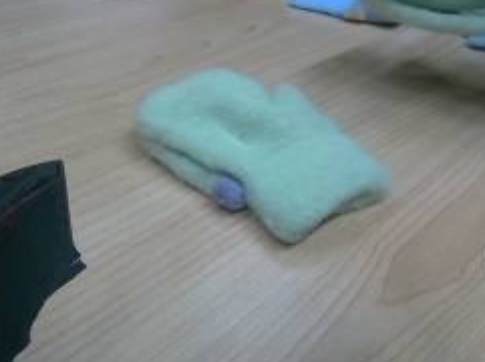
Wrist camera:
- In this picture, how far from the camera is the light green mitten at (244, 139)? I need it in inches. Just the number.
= 7.8
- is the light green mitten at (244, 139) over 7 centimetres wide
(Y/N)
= Y
